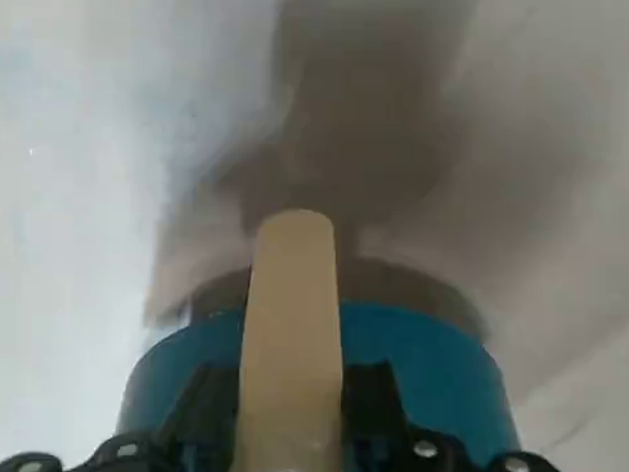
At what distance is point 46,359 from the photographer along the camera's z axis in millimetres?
312

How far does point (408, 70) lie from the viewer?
19.0cm

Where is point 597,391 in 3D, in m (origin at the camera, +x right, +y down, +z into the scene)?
(0.206, 0.113, 0.356)

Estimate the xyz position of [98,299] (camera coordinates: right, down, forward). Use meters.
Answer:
(-0.119, 0.035, 0.275)

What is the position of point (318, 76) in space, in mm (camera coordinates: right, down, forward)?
(2, -62, 192)

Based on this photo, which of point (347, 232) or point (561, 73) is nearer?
point (561, 73)

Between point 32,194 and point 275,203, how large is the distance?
0.110 m

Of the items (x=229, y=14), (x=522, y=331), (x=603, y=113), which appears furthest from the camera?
(x=522, y=331)

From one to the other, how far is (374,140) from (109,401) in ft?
0.874

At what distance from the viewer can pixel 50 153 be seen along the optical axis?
8.38 inches

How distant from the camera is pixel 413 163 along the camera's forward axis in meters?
0.220

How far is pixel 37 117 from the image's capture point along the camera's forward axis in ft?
0.660

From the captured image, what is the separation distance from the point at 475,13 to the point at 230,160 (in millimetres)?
113

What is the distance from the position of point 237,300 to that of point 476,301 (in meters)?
0.136

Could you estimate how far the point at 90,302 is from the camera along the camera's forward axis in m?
0.277

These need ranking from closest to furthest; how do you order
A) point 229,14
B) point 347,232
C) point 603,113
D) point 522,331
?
point 229,14, point 603,113, point 347,232, point 522,331

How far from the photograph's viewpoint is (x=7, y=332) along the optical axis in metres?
0.293

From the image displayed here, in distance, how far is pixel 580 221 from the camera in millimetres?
245

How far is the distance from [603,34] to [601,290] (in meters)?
0.156

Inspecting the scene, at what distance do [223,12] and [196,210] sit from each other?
0.305 feet

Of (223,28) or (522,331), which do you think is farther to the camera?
(522,331)

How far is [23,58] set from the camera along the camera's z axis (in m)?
0.185

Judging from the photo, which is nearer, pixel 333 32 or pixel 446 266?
pixel 333 32
